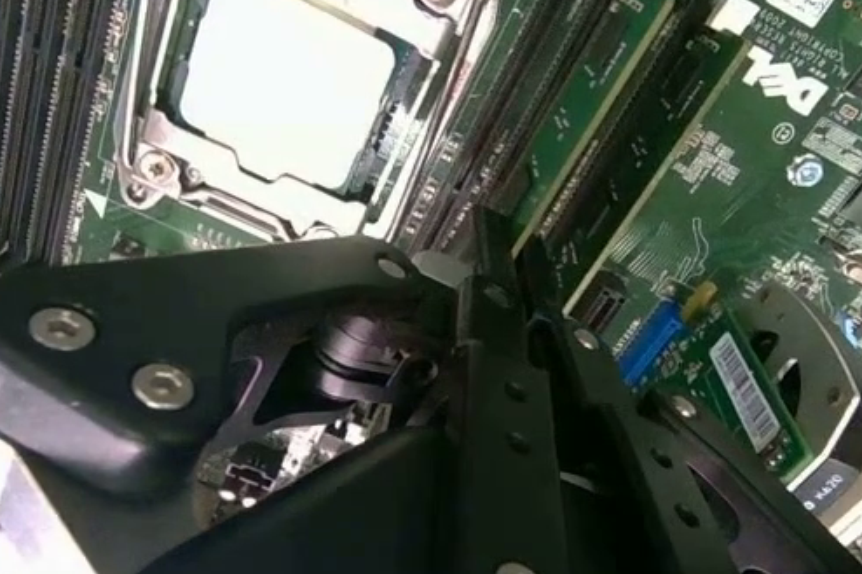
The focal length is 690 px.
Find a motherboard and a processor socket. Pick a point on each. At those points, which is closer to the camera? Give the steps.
Motherboard: pixel (718, 82), depth ≈ 13.0 cm
Processor socket: pixel (314, 46), depth ≈ 15.4 cm
Depths: 13.0 < 15.4
Closer to the camera: motherboard
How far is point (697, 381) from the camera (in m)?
0.162
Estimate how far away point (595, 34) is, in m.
0.154
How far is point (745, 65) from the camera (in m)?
0.156
